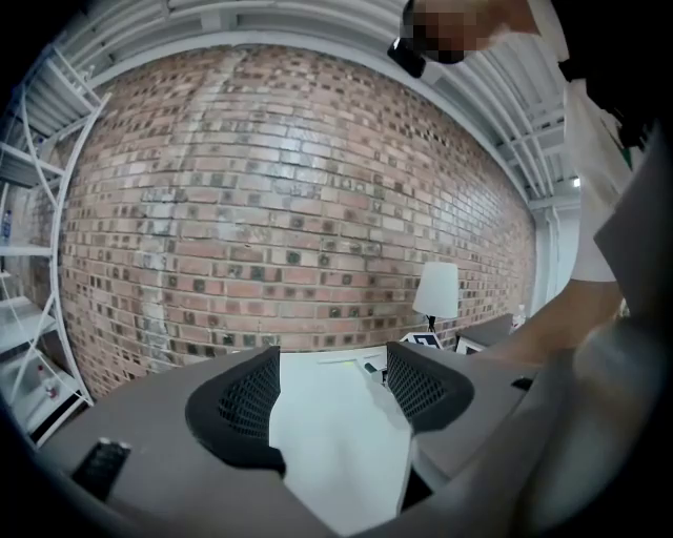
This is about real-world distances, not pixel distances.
### How much distance lies between pixel (409,353) and pixel (349,158), point to point?
Around 0.702 m

### Please tell me the depth of pixel (456,204) as seen from the camera.
Around 0.798 m

### Between pixel (349,158) and pixel (406,383), which is at greater depth?
Pixel (349,158)

### depth check: pixel (409,353) vs pixel (200,227), which is farther
Pixel (200,227)

### What's the depth to pixel (480,284)?
Around 0.938 m

